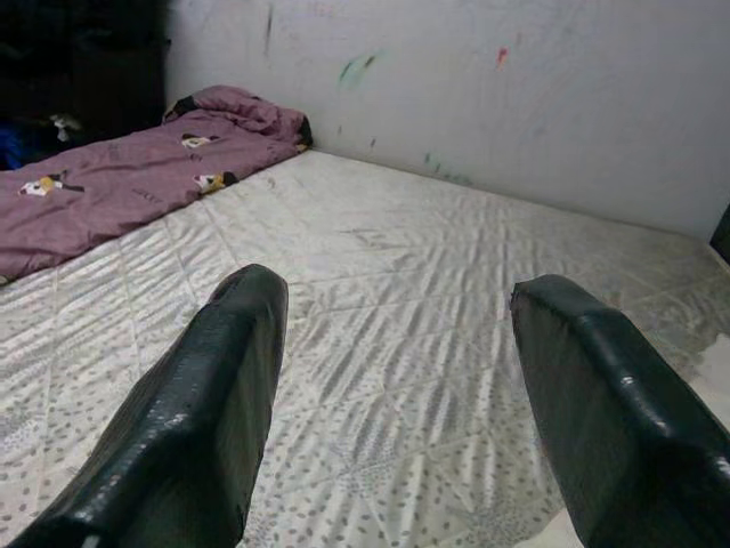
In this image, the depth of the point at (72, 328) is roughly 0.66 m.
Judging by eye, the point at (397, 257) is 0.98 m from the camera.
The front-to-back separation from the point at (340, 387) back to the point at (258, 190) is 0.58 m.
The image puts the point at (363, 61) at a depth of 1.44 m.
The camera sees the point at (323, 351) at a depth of 0.69 m.
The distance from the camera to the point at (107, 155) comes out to 1.20 m.
